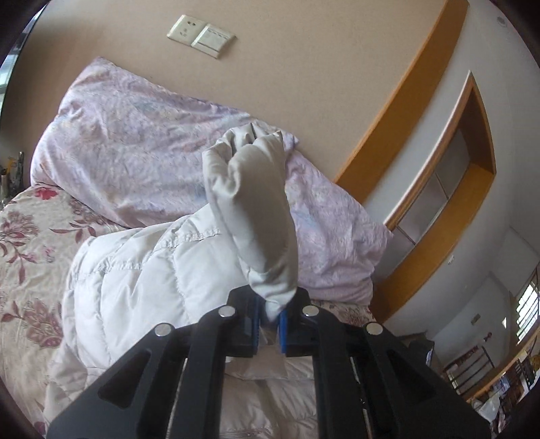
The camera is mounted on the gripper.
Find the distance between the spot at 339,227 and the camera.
59.2 cm.
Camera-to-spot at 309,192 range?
56.5 cm.
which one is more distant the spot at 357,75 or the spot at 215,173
The spot at 357,75.
